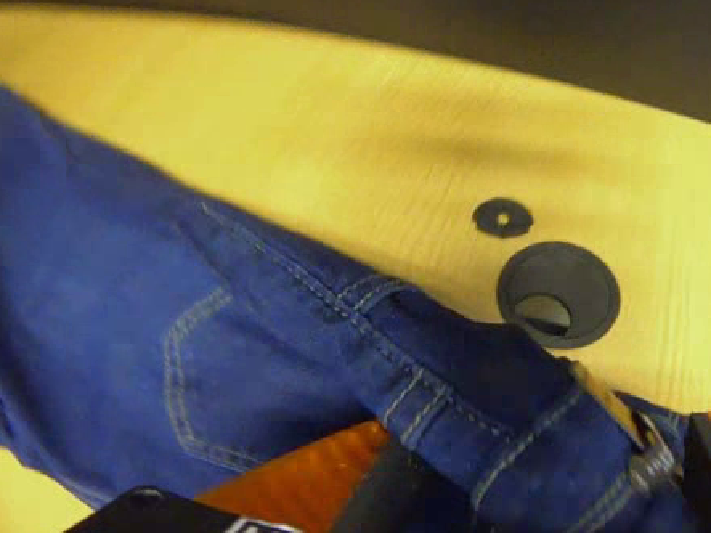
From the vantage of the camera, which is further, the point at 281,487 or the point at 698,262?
the point at 698,262

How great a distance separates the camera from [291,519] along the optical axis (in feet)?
0.336

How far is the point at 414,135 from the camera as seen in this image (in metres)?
0.296

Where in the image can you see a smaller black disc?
[501, 217]

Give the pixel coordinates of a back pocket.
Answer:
(233,379)

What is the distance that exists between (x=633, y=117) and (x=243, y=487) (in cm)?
29.4

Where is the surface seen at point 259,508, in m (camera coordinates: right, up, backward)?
(-0.028, -0.062, -0.107)

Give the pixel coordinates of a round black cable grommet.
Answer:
[557, 289]

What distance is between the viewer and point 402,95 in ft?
1.008

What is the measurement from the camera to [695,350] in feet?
0.704

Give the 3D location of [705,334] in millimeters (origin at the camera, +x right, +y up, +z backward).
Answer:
(173, -45, -216)

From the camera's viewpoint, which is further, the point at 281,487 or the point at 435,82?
the point at 435,82

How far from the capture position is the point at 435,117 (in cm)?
29.6

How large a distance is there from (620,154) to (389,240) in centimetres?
14.5

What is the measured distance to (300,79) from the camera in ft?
1.090

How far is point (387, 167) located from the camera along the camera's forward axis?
0.293 meters

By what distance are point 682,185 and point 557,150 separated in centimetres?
7.8

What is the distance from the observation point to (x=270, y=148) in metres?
0.318

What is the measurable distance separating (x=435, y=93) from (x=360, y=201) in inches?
3.60

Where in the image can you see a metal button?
(654, 466)

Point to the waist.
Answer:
(506, 427)
